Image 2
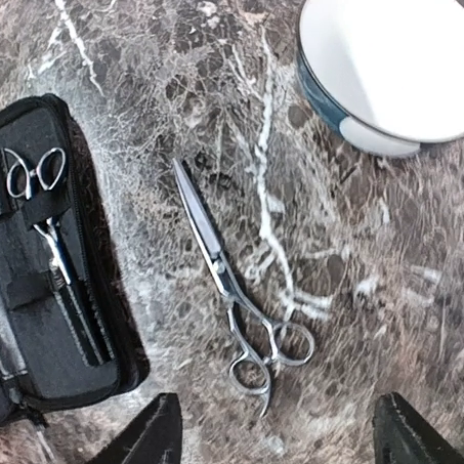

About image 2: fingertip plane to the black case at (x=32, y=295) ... 9.0 centimetres
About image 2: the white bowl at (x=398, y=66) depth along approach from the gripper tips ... 11.2 centimetres
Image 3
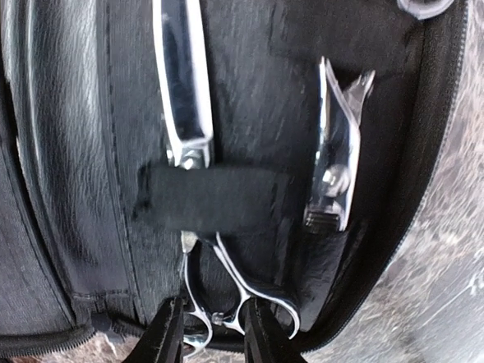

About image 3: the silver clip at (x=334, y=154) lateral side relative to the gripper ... Right
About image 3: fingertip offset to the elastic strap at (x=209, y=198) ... Left: 0.1 centimetres, up: 4.9 centimetres, back: 0.1 centimetres
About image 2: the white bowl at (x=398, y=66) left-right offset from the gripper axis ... Right: 5.9 centimetres
